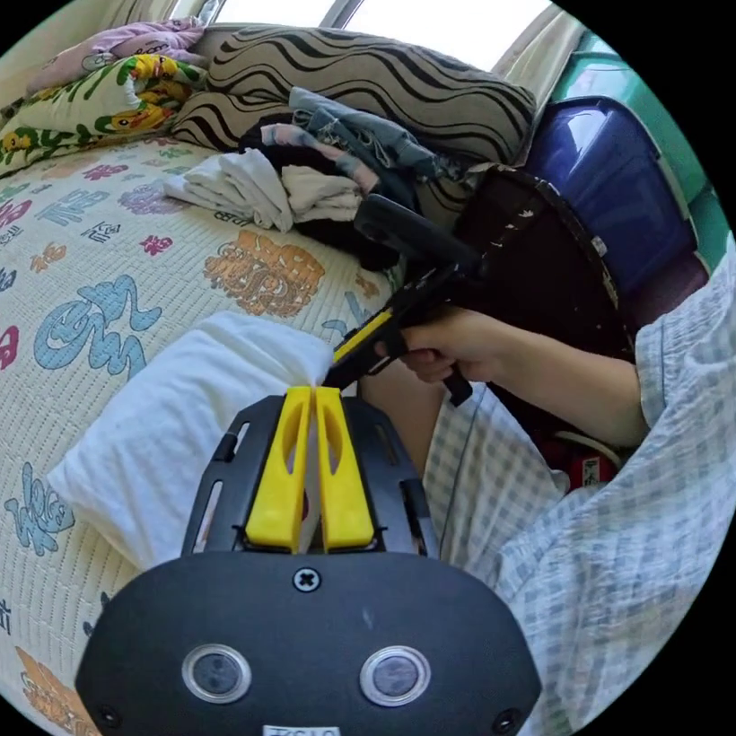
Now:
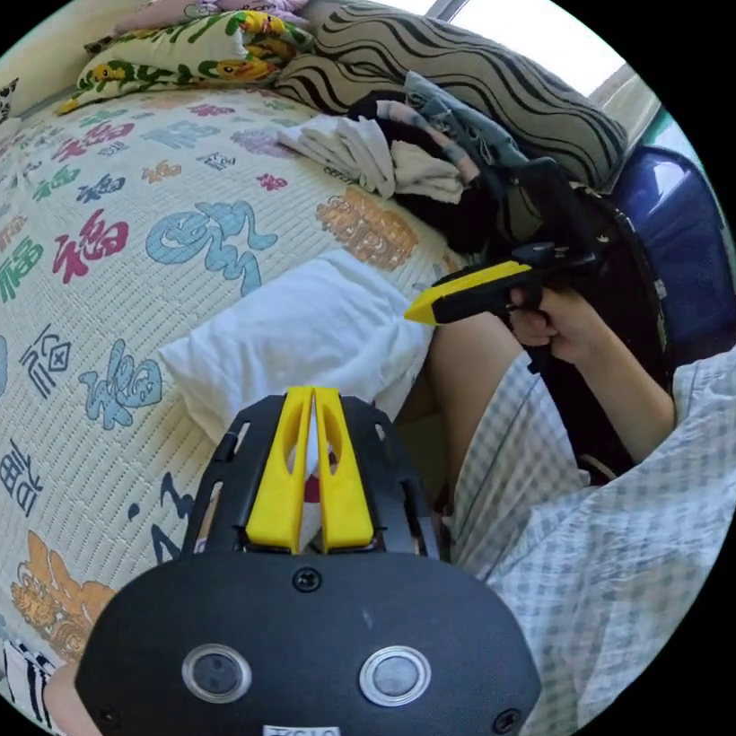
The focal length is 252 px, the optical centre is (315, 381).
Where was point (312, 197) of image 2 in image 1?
[200, 251]
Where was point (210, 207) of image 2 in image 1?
[92, 291]
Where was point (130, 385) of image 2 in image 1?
[45, 510]
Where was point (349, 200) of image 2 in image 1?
[242, 245]
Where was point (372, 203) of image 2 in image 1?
[268, 241]
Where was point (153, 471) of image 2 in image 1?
[90, 592]
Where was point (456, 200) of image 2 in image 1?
[355, 217]
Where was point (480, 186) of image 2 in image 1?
[382, 193]
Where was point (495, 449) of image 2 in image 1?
[450, 487]
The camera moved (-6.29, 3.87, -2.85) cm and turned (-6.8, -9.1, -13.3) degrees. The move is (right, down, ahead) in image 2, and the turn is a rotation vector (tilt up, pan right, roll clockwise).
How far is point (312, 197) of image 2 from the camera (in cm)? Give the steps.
In image 1: (200, 251)
Lens distortion: too large to triangulate
Estimated depth ≈ 34.4 cm
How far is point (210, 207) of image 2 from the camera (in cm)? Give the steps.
In image 1: (92, 291)
Lens distortion: too large to triangulate
Estimated depth ≈ 28.0 cm
